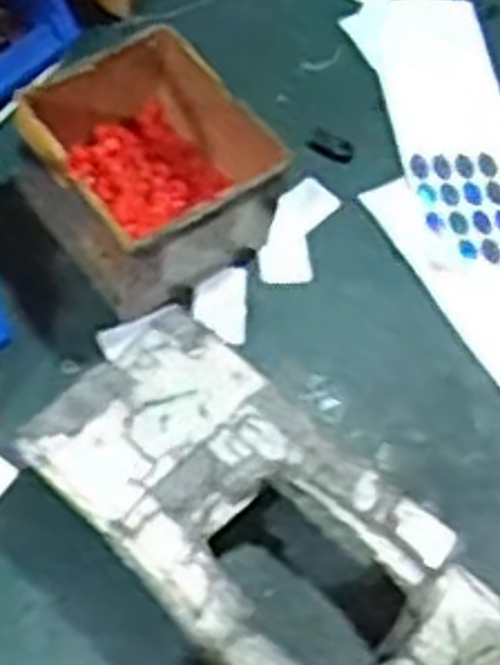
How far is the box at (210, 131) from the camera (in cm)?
89.1
